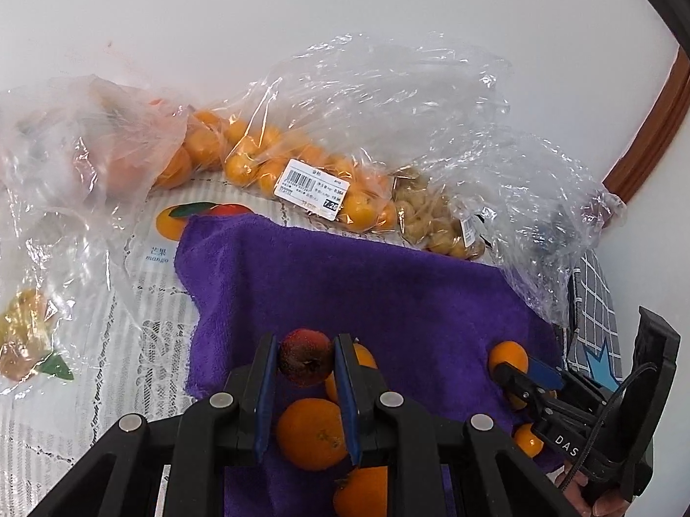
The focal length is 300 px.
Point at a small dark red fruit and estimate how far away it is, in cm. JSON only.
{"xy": [305, 355], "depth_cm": 11.1}
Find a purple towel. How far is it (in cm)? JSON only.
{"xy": [388, 289], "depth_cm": 23.7}
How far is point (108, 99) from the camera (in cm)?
15.6
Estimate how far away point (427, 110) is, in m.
0.263
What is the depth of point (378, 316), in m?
0.224
